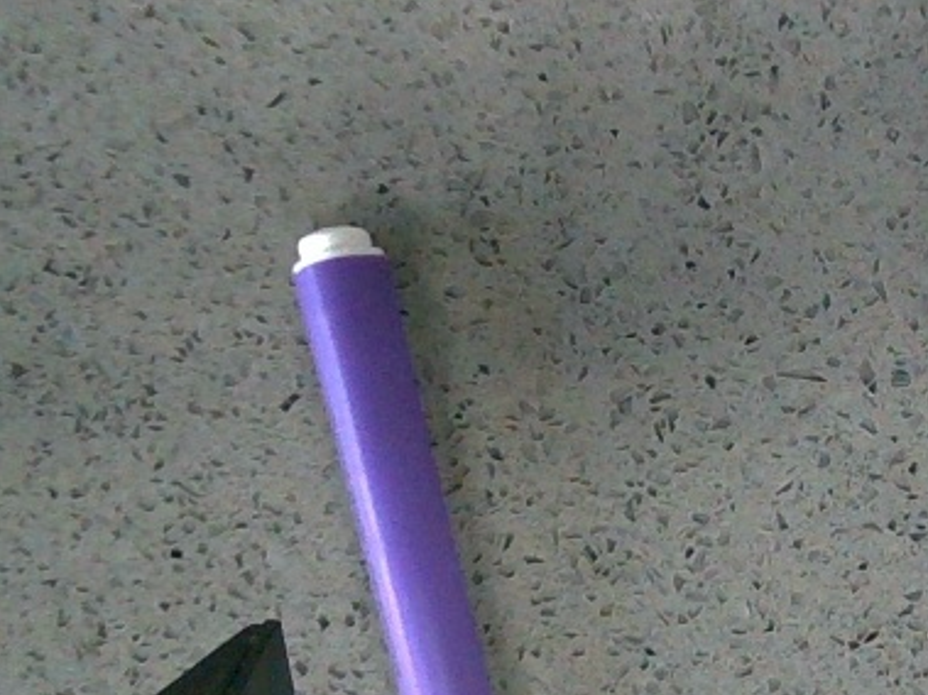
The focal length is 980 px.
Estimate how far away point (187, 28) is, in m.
0.170
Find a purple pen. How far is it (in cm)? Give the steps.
Pixel: (344, 277)
Opposite edges: (383, 626), (468, 605)
Size in the image = sqrt((468 - 383)**2 + (626 - 605)**2) = 88 px
True size ~ 1.5 cm
Depth = focal length * true size / size in the image = 980 * 1.5 / 88 = 16.7 cm
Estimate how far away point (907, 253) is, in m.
0.172
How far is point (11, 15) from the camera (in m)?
0.169
